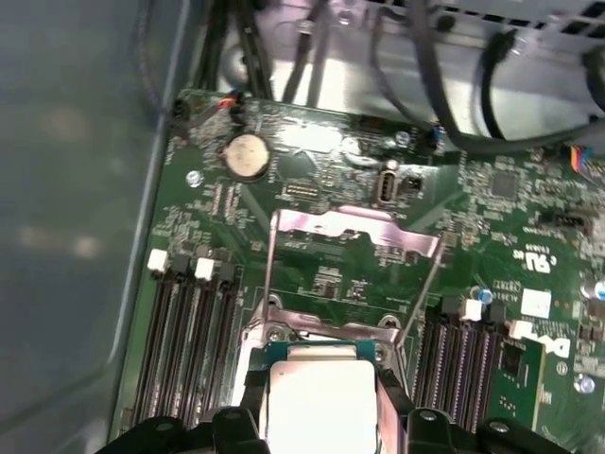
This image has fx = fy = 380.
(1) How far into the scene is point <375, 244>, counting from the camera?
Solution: Around 7.0 inches.
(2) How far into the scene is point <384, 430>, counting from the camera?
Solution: Around 5.2 inches.
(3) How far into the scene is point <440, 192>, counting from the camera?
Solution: Around 7.0 inches.
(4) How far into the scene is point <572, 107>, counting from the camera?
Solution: Around 7.7 inches.
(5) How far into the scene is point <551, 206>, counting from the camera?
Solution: Around 7.0 inches.
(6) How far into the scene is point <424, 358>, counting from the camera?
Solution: Around 6.7 inches.
